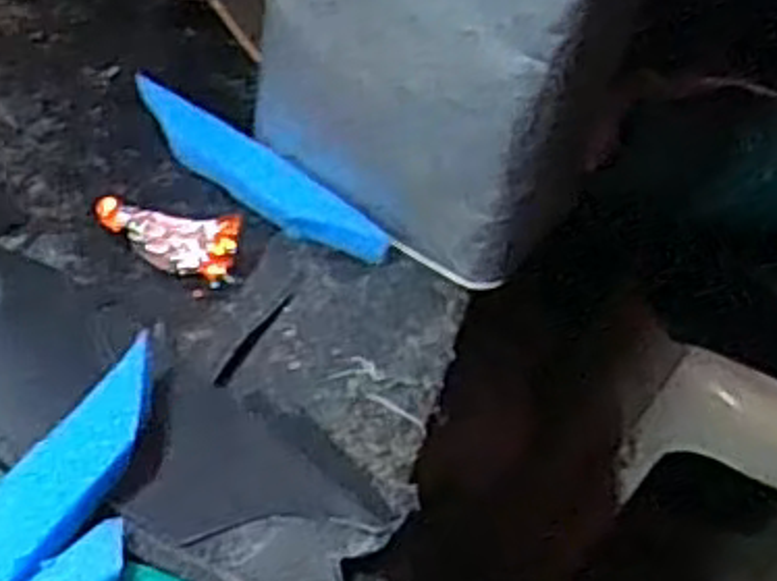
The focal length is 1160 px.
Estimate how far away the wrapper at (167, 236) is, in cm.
56.0
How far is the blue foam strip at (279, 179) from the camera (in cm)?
60.2
